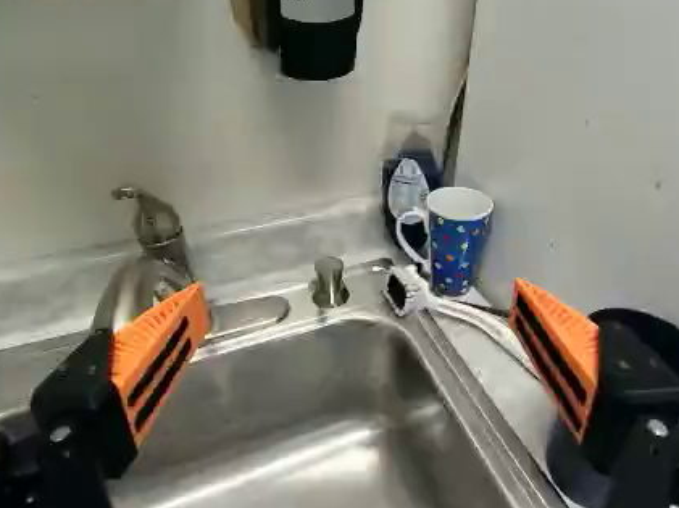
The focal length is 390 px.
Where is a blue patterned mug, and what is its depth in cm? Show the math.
Pixel: (457, 241)
Endpoints: (428, 197), (477, 267)
Size in pixels = √((477 − 428)² + (267 − 197)²) = 85 px
Physical size ≈ 12.0 cm
Distance from the camera = focal length × physical size / size in pixels = 390 × 12.0 / 85 = 55.1 cm
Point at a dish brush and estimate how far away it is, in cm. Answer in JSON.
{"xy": [470, 313], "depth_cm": 51.0}
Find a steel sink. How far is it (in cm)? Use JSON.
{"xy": [310, 447], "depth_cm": 56.4}
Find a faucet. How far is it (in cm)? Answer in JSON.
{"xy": [160, 237], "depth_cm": 42.7}
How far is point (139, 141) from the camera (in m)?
0.48
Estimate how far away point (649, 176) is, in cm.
32.2
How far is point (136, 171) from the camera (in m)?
0.50
